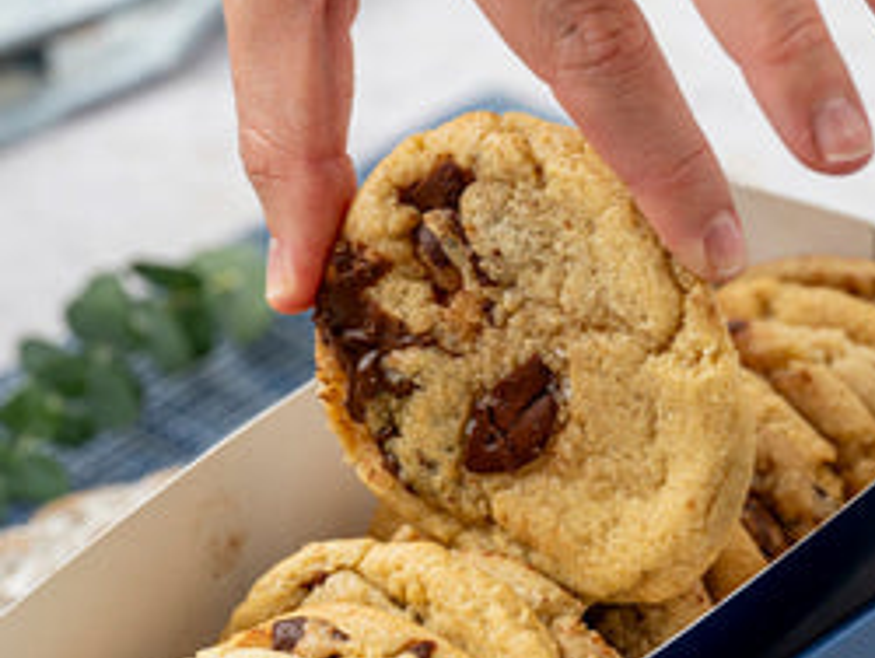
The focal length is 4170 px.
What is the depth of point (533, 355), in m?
0.658
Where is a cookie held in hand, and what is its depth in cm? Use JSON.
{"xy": [533, 362], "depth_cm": 65.9}
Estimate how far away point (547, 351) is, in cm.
65.7
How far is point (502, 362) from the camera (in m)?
0.662
